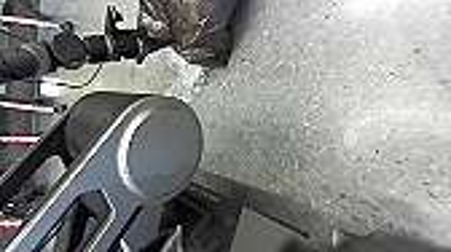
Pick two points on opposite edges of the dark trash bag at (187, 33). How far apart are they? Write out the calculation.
True span ≈ 19.0 cm
Edges: (146, 33), (229, 33)
Span in the image = 229 − 146 = 83 px
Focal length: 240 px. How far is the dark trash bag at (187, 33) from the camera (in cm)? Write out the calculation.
Distance from the camera = focal length × true span ÷ span in the image = 240 × 19.0 ÷ 83 = 54.9 cm
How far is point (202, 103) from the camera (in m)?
0.653
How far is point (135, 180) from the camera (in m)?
0.267
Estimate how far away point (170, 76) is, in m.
0.755
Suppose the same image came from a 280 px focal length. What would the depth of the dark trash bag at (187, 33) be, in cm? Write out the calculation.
Distance from the camera = focal length × true span ÷ span in the image = 280 × 19.0 ÷ 83 = 64.1 cm
